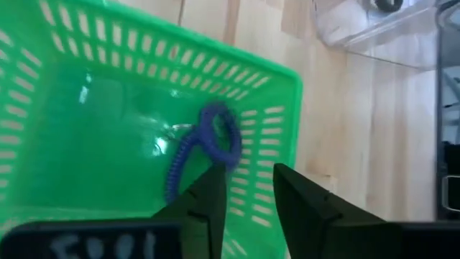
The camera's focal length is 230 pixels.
Operator: How far are the tips of the gripper jaws from the purple spring keychain near [208, 144]?
A) 2.3 in
B) 4.9 in
Robot: A
